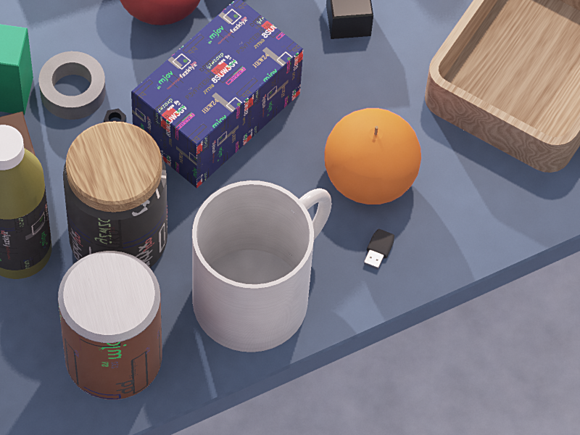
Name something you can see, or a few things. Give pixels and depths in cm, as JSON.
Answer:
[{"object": "jar", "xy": [116, 193], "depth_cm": 173.0}, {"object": "can", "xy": [111, 325], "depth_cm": 169.2}]

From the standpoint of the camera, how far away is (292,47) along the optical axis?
1.857 metres

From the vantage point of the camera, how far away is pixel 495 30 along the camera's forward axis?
1950 millimetres

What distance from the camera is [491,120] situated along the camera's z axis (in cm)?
187.2

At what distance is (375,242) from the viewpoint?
184.8 centimetres

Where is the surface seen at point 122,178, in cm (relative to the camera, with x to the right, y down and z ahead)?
(-12.3, -2.9, 173.6)

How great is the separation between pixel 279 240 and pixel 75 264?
0.591 ft

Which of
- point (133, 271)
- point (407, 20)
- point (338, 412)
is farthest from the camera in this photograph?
point (338, 412)

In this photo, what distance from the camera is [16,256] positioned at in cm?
179.6

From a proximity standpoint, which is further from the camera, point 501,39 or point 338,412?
point 338,412

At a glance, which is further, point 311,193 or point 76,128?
point 76,128

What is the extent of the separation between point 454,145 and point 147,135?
11.04 inches

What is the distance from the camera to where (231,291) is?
5.646 ft

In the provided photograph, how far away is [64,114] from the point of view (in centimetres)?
189.4

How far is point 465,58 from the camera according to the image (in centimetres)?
193.6

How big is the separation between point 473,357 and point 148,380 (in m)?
0.783

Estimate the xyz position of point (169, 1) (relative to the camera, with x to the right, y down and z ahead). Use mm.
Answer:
(-97, -174, 1895)

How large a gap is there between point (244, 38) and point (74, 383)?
12.01 inches
